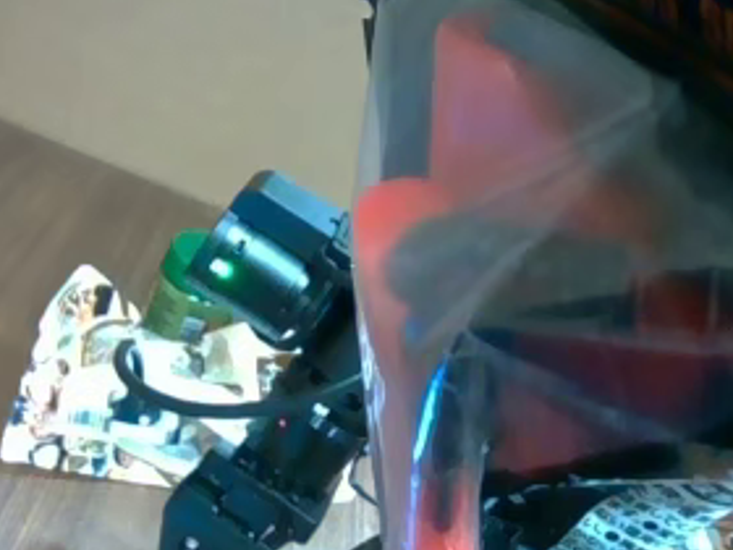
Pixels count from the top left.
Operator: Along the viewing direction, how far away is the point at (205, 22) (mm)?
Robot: Approximately 804 millimetres.
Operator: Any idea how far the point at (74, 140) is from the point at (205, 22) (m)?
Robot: They're about 0.182 metres apart.
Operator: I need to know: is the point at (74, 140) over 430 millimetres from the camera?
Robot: Yes.
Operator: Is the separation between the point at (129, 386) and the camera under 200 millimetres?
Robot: No.
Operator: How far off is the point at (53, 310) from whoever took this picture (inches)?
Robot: Roughly 22.5 inches.
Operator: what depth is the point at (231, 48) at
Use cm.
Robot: Roughly 81.5 centimetres from the viewpoint.
